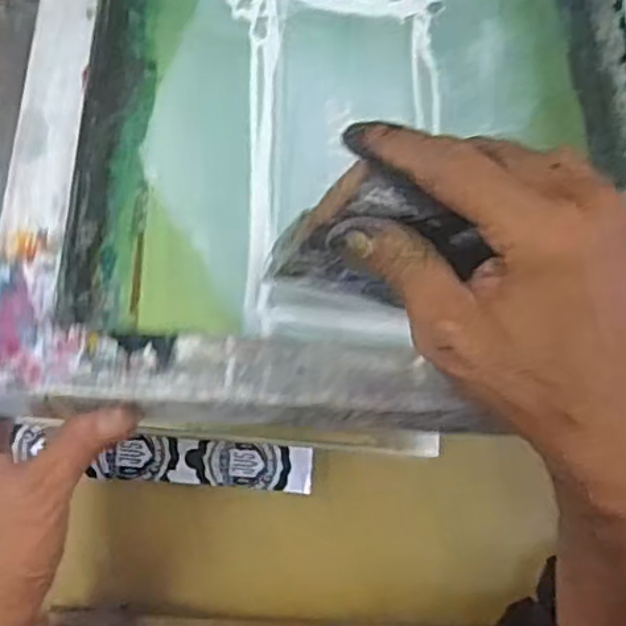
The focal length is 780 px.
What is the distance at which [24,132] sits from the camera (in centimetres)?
37.8

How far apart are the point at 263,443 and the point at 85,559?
15.1 centimetres

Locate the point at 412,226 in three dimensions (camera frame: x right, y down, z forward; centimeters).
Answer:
(3.6, -3.2, 31.4)

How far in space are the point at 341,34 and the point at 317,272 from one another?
0.217 metres

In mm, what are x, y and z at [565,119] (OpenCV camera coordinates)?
(144, -111, 507)

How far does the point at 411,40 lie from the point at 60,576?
1.373 ft

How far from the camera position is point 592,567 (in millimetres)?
327

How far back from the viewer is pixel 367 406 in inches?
13.99

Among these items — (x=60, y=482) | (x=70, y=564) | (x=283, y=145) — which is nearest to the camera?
(x=60, y=482)

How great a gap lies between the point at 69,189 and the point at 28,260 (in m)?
0.043

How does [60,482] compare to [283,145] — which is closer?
[60,482]

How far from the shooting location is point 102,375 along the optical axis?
327 millimetres

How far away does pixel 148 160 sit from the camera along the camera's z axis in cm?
42.9

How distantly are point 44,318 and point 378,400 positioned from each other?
6.04 inches

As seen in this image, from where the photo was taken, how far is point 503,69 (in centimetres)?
51.9

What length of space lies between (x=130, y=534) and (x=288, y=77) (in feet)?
1.054

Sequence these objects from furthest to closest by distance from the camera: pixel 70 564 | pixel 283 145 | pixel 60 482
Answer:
pixel 70 564 → pixel 283 145 → pixel 60 482

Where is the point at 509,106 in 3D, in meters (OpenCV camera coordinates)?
(0.111, -0.120, 0.505)

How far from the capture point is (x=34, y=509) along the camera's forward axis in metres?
0.317

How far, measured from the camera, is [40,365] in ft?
1.055

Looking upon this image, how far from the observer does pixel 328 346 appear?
36.1 cm
